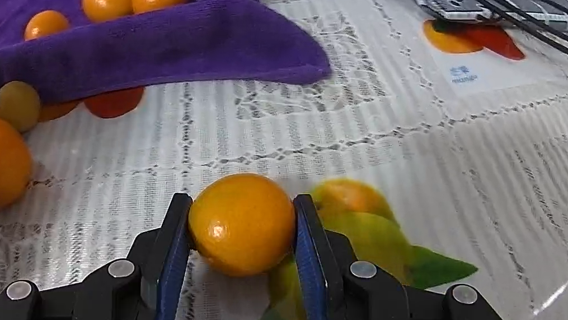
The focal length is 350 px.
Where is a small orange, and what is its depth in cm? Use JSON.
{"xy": [241, 224], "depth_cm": 9.6}
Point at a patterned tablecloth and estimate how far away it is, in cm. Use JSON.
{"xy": [403, 128], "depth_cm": 14.5}
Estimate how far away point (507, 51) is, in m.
0.170
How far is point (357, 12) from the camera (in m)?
0.202
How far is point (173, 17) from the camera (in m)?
0.156
